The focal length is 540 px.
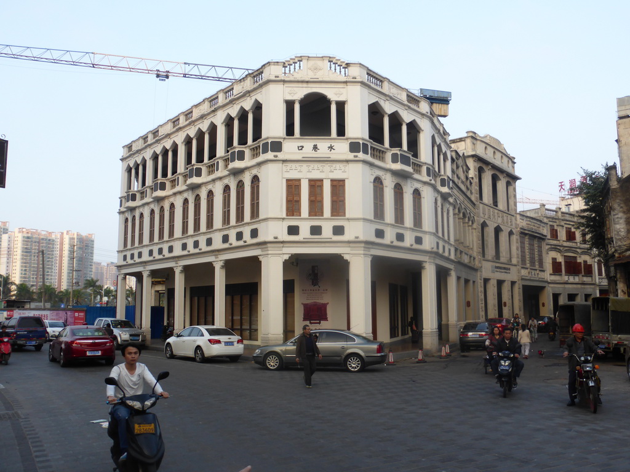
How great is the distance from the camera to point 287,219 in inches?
947

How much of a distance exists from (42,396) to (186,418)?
15.5ft

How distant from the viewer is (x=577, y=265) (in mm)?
57188

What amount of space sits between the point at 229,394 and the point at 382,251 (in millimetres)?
13566

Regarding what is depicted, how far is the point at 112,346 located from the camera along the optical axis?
62.1ft

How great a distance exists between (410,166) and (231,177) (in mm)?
8895

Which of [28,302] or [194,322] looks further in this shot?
[28,302]

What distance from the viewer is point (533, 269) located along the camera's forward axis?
170ft

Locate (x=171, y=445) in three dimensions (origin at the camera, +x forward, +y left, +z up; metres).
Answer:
(7.70, 2.05, -3.02)

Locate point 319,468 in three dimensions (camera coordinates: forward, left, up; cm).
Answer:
(654, -6, -283)

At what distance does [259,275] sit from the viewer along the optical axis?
95.7 ft

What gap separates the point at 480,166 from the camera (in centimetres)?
4462

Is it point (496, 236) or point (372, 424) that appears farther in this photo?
point (496, 236)

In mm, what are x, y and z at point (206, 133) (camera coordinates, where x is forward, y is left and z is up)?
(28953, 5864, 5565)

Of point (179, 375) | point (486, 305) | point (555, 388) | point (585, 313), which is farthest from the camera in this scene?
point (486, 305)

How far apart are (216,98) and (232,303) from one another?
37.9ft

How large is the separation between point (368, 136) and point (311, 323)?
384 inches

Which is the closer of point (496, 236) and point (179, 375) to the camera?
point (179, 375)

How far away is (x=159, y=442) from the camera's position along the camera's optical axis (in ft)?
18.6

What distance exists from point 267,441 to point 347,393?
5489 millimetres

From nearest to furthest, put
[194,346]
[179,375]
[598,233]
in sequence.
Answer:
[179,375] → [194,346] → [598,233]

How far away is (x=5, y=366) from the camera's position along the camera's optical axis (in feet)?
62.6

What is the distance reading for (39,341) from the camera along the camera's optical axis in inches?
1062
